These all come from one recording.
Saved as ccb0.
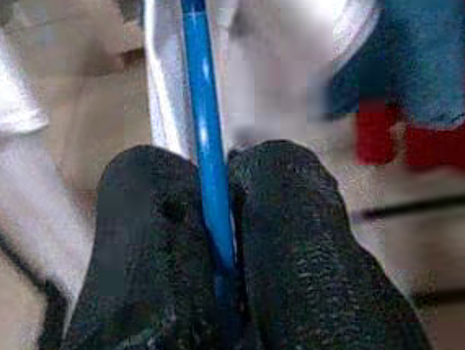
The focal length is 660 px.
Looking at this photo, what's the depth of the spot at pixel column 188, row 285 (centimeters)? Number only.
6.6
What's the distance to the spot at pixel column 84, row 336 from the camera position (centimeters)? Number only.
6.4
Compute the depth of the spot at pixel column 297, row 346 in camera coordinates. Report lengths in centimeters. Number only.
6.1
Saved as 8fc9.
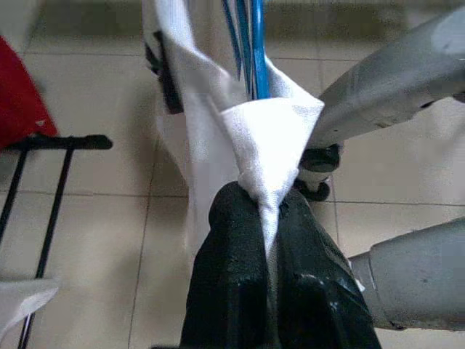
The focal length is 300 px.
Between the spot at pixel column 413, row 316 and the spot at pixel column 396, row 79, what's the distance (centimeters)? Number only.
26.5
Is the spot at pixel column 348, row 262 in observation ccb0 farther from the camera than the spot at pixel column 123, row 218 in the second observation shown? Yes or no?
no
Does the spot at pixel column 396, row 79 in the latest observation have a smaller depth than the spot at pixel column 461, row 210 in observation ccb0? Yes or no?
yes
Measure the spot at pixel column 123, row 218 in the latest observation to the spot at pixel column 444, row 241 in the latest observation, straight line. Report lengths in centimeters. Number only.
81.4
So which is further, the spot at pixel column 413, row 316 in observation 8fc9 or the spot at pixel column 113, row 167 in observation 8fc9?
spot at pixel column 113, row 167 in observation 8fc9
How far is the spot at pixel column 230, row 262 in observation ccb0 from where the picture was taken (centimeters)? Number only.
7.7
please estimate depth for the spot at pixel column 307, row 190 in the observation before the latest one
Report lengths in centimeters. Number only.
7.9
